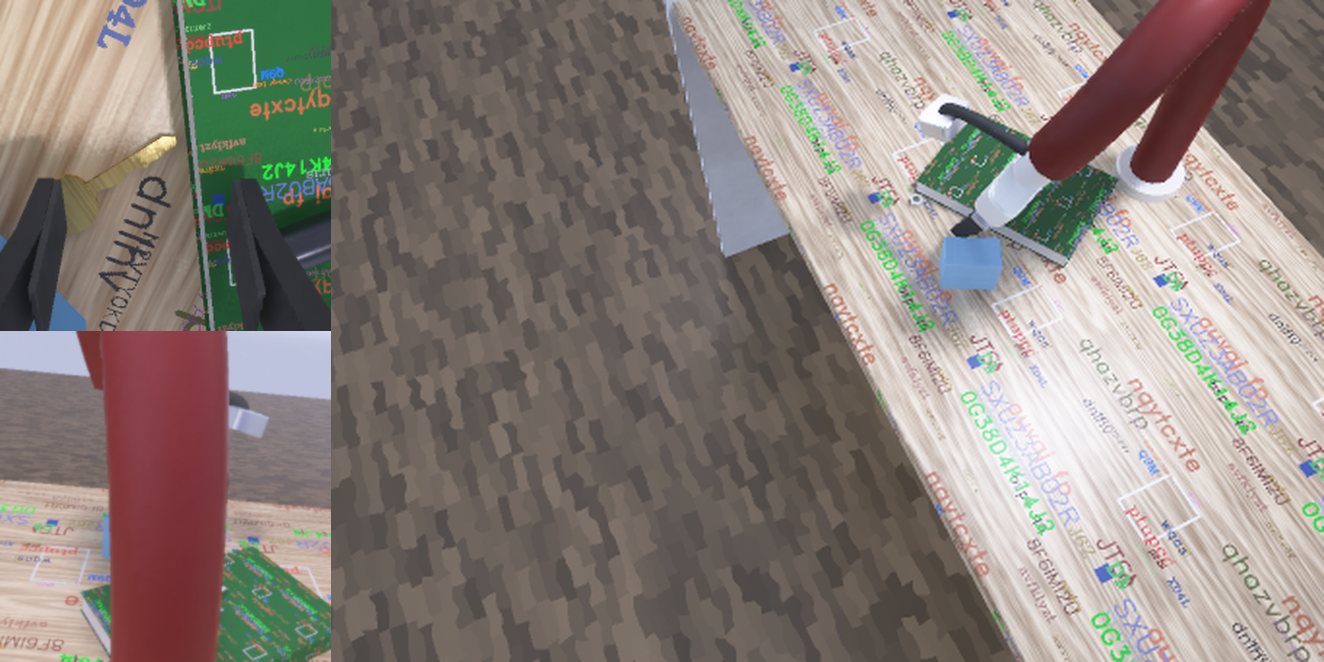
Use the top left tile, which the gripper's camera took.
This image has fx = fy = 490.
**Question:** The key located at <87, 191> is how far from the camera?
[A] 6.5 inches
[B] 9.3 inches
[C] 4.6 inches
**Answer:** A

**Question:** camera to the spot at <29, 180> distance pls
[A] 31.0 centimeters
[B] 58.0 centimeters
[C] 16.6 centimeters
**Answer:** C

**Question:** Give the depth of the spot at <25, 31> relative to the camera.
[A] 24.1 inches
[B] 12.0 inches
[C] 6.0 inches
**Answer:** C

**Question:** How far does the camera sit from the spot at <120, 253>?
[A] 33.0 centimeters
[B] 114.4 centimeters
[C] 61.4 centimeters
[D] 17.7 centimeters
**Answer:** D

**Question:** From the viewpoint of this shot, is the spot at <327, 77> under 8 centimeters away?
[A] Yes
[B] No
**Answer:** B

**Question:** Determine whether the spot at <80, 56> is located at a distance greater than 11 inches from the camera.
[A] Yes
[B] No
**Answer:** B

